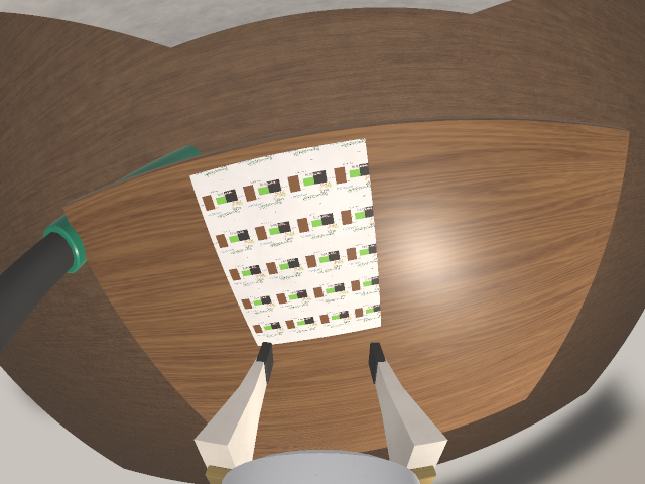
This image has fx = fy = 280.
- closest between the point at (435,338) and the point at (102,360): point at (435,338)
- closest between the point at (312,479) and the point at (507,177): point at (312,479)
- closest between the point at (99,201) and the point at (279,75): point at (99,201)
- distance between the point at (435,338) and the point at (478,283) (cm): 13.3
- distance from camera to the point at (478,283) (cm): 41.9
